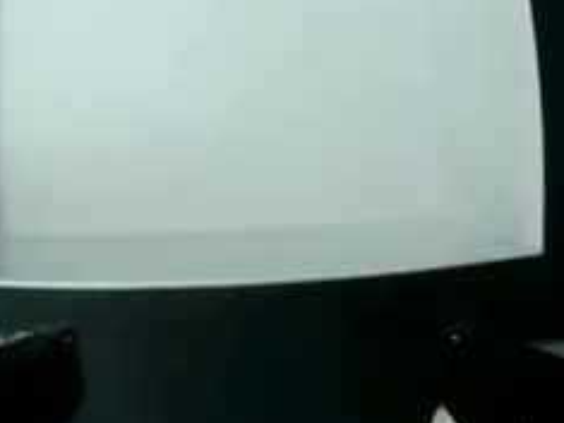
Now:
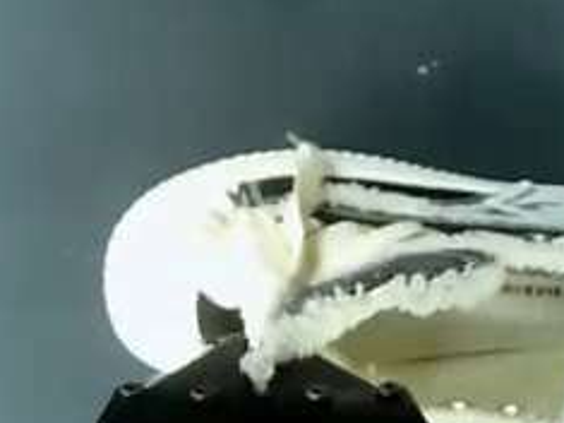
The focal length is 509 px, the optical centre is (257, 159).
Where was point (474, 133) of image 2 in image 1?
out of view
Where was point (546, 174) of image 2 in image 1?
out of view
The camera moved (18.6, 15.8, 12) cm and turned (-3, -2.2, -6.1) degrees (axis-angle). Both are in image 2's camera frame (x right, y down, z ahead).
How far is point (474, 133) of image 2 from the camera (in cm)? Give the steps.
Same point in image 1: out of view, so can't triangulate
Estimated depth ≈ 22.4 cm
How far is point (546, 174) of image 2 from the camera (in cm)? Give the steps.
Same point in image 1: out of view, so can't triangulate
Estimated depth ≈ 22.3 cm
